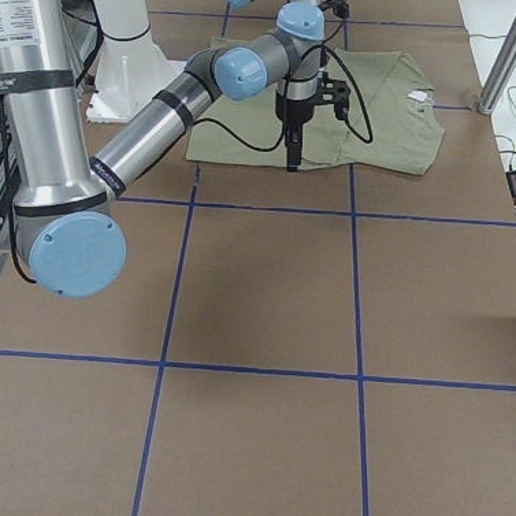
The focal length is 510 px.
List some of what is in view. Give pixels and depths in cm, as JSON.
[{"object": "white shirt hang tag", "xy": [416, 95], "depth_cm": 147.3}]
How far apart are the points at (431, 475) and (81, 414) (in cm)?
65.6
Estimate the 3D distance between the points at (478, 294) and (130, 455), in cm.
78.6
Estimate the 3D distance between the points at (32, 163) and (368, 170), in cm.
89.4
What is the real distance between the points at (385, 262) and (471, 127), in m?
0.52
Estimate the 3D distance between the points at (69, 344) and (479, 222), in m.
0.97
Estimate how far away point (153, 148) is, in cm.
83.3
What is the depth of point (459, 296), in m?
1.11
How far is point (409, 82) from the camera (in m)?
1.50
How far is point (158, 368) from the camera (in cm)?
101.4
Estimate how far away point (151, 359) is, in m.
1.02
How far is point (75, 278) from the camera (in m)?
0.64
